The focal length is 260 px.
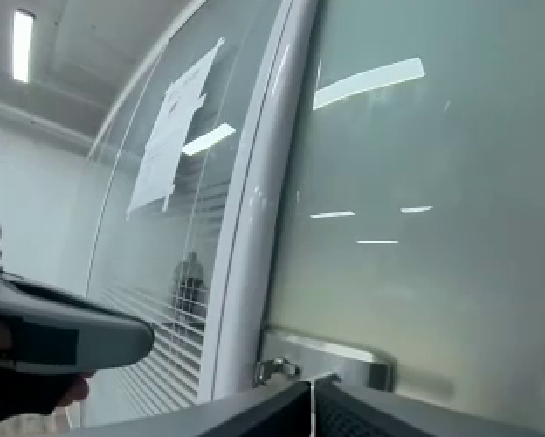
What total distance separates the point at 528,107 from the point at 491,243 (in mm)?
144

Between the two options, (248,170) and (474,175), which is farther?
(248,170)

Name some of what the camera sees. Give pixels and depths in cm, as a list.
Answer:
- handle plate [325,359]: 24.0 cm

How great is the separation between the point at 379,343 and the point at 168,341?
0.418 meters

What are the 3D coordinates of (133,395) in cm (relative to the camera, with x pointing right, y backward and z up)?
(-36.8, -54.4, -43.4)

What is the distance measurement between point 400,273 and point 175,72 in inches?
45.52

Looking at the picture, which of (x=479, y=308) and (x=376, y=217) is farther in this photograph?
(x=376, y=217)

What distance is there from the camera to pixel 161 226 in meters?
0.631

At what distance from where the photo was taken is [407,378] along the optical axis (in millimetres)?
187

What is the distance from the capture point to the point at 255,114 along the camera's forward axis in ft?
1.324

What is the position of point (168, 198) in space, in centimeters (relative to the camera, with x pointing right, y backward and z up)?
(-25.4, -63.4, 5.2)

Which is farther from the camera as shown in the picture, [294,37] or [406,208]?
[294,37]

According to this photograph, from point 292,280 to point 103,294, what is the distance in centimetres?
93.9

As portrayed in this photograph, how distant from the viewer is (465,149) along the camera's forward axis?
0.214 meters

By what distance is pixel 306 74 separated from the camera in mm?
423

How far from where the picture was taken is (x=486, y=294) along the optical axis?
166 mm

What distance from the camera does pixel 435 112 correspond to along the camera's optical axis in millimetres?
246

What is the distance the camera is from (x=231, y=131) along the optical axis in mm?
505
